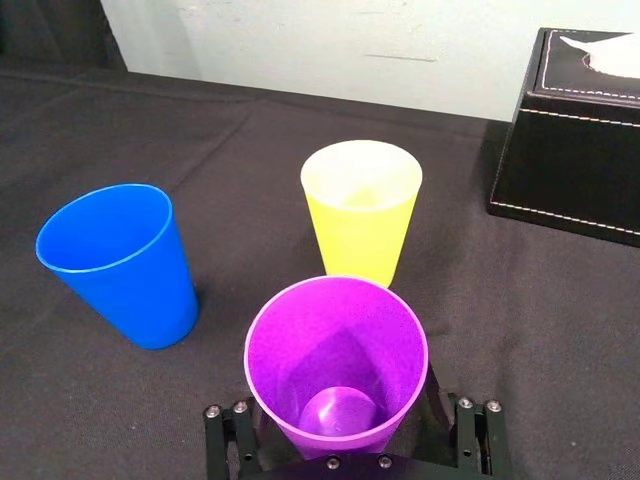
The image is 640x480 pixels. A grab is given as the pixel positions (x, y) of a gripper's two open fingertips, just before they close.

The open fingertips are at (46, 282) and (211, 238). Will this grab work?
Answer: Yes

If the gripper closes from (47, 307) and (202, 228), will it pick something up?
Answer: Yes

